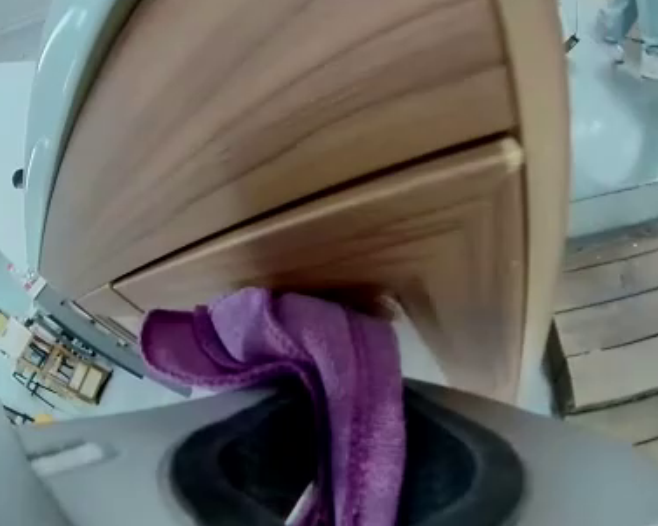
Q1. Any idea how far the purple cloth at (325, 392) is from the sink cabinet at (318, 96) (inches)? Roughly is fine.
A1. 4 in

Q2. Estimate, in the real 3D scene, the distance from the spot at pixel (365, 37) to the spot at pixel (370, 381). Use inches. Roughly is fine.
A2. 4 in

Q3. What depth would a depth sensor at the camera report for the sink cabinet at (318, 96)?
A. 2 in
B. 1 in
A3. A

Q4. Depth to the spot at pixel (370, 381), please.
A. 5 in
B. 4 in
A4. B

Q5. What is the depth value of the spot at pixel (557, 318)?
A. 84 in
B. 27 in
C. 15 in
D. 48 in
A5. C

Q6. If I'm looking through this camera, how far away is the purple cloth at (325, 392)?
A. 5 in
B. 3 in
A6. B

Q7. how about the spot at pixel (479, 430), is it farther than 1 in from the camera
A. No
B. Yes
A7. B

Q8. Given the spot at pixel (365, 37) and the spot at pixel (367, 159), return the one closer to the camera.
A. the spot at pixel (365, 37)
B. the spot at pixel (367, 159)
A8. A

